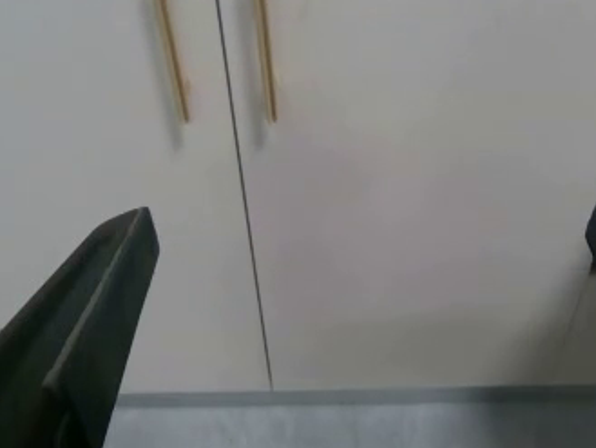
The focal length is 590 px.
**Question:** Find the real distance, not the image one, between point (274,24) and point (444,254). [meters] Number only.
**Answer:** 0.332

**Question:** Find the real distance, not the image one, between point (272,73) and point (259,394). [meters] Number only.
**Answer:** 0.593

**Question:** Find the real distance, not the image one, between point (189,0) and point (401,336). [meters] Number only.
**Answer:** 0.494

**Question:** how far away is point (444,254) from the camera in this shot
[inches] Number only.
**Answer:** 27.0

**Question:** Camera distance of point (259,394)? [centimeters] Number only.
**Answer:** 94.7

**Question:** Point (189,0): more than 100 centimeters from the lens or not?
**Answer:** no

